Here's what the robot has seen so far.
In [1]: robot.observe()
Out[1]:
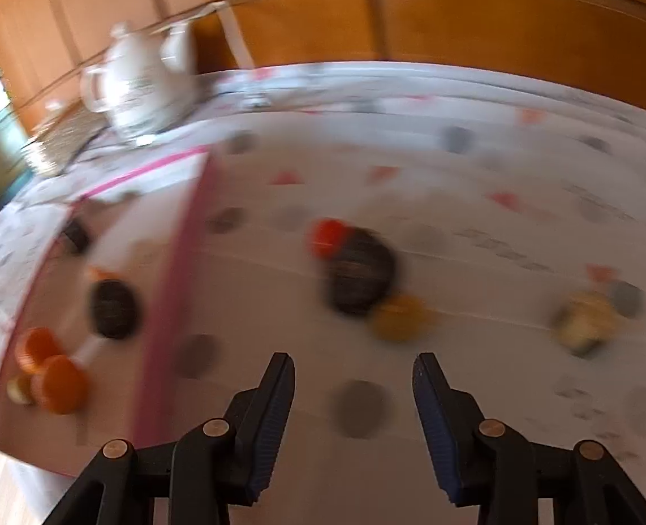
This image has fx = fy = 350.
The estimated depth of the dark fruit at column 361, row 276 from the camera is 190 mm.
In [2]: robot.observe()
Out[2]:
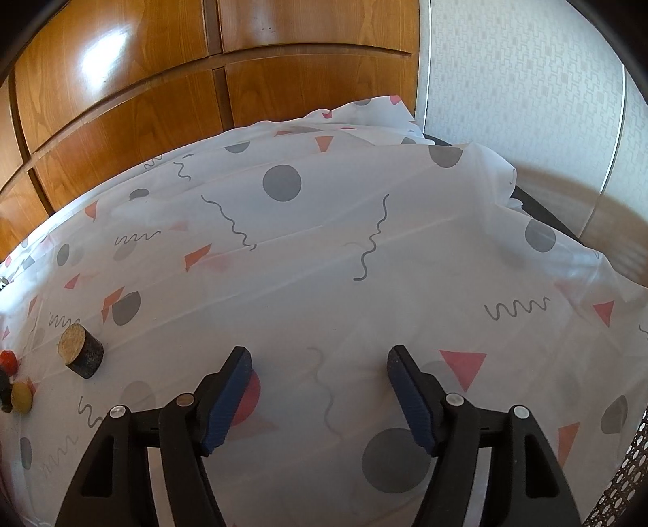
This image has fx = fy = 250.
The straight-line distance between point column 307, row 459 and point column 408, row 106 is 591 mm.
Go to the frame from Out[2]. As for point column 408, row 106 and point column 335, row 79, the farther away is point column 408, row 106.
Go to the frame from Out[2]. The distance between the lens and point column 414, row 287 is 146 mm.
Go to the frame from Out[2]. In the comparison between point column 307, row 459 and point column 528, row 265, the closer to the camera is point column 307, row 459.
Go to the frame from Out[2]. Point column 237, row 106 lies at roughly 309 mm from the camera.
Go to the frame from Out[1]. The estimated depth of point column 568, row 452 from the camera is 61 mm.
